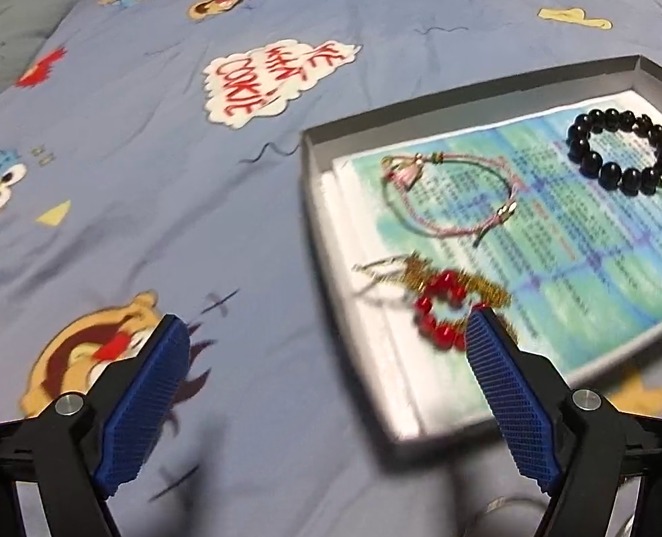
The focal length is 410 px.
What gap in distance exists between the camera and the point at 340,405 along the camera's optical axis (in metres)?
0.17

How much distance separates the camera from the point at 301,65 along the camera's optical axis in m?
0.35

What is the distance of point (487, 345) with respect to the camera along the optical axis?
10.3 cm

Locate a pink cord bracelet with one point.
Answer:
(446, 194)

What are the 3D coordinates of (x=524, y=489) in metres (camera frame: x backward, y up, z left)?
(-0.135, -0.091, -0.076)

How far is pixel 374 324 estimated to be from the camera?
0.19 m

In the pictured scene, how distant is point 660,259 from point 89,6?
1.00 meters

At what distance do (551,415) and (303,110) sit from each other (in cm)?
28.1

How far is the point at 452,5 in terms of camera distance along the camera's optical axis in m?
0.41

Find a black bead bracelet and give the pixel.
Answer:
[619,149]

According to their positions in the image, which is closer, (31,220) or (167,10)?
(31,220)

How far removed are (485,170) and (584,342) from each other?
12.4 centimetres

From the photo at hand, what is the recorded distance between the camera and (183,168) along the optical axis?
0.28 m

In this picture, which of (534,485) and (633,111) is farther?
(633,111)

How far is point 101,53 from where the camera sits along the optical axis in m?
0.45

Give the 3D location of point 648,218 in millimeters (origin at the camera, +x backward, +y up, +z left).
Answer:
(-192, 22, -189)

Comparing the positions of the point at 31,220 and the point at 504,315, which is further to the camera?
the point at 31,220

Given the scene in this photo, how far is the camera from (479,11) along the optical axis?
1.278ft

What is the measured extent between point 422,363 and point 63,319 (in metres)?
0.20
